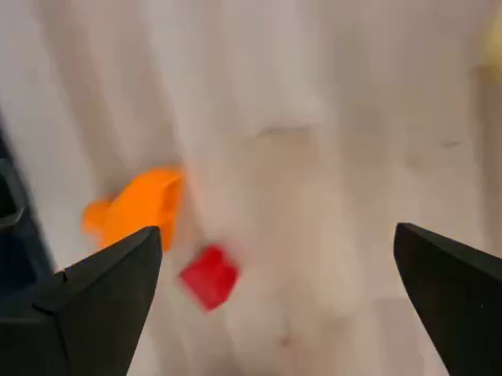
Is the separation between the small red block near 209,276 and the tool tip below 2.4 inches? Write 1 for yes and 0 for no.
0

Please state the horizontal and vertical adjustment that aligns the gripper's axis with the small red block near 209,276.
1.5 inches to the left / 3.0 inches down

